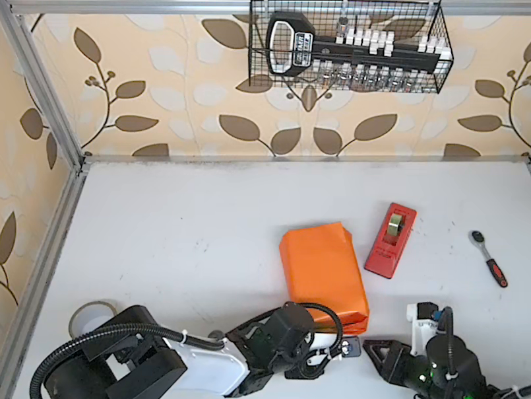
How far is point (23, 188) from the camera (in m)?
1.040
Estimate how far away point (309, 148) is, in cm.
124.0
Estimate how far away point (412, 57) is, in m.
0.835
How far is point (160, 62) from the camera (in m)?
1.048
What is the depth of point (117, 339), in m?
0.500
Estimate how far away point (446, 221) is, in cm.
110.2
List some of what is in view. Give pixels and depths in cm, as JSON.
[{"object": "ratchet wrench red handle", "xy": [477, 236], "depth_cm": 106.1}, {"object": "socket set black rail", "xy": [357, 57], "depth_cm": 86.0}]
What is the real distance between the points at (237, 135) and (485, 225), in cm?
62.3
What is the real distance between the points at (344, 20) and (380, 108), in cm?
36.5
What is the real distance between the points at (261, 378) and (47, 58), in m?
0.824
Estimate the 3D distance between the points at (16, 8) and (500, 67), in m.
1.000
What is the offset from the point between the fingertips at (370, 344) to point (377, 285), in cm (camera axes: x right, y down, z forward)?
3.9, -8.9, 12.5
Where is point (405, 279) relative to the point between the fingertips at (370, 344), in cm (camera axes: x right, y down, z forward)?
9.6, -10.1, 12.0
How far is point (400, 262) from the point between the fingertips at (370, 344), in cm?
22.0
